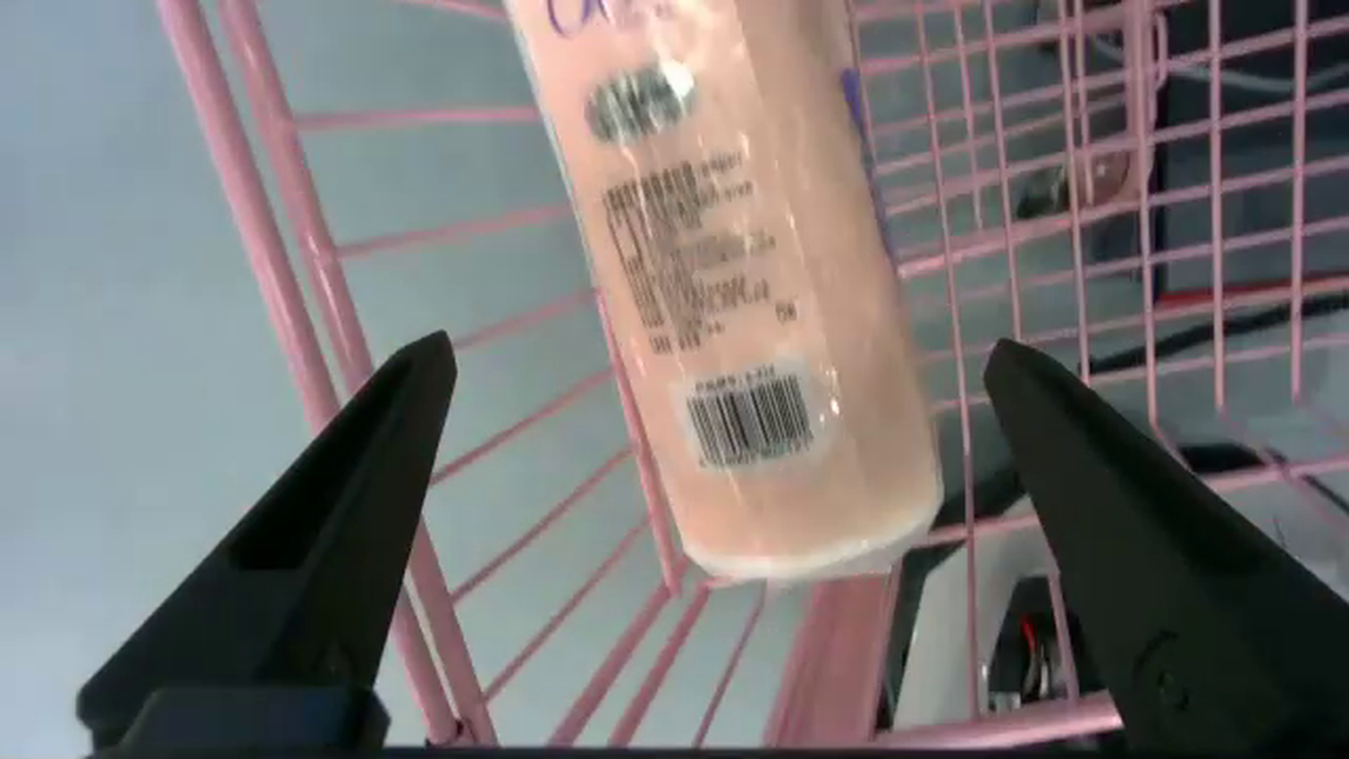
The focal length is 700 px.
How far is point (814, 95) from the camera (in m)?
0.16
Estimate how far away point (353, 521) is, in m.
0.09
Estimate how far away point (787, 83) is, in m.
0.16
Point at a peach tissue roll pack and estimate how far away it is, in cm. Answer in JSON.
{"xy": [686, 85], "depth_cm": 16.0}
